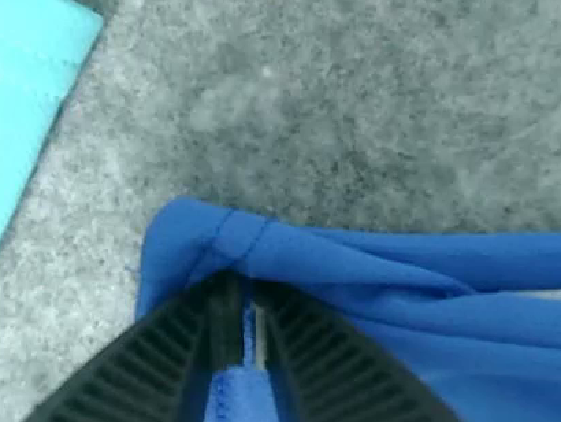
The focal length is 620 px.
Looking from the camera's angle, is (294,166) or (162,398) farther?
(294,166)

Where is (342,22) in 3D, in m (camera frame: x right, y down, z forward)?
(0.012, -0.035, 0.115)

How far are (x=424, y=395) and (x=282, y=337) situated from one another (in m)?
0.026

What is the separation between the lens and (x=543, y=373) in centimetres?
11.8

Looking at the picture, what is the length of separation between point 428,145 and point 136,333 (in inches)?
2.56

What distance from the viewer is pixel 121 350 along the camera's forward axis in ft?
0.329

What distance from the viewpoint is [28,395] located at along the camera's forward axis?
0.134 meters

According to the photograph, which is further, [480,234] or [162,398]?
[480,234]

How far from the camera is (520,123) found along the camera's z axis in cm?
12.0

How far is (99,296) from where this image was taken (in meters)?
0.129

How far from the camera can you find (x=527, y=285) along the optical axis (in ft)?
0.390

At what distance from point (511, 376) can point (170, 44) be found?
90 mm

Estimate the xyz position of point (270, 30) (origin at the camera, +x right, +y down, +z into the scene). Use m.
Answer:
(-0.002, -0.034, 0.115)

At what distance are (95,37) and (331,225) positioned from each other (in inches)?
2.28

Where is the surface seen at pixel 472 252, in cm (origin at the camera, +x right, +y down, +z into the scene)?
(3.6, 0.8, 11.7)

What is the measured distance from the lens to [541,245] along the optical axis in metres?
0.116

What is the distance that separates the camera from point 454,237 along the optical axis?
0.117m

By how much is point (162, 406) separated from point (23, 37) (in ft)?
0.216

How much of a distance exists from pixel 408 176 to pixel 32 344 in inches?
3.37

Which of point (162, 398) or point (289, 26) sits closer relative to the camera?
point (162, 398)

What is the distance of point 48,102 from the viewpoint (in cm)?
11.1
